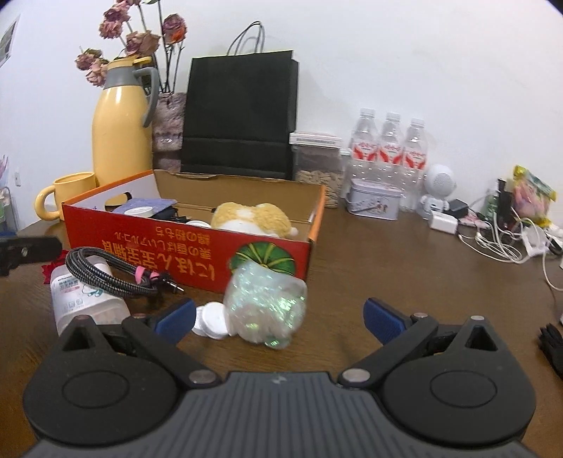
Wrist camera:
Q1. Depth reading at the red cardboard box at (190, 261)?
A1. approx. 24.0 cm

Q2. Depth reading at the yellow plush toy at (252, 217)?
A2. approx. 30.8 cm

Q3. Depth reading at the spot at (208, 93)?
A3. approx. 51.5 cm

